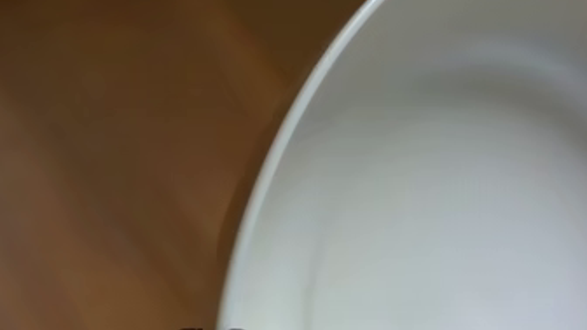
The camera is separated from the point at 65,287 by 307 millimeters.
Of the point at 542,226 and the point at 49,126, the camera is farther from the point at 49,126.
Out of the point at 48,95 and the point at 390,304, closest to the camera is the point at 390,304.
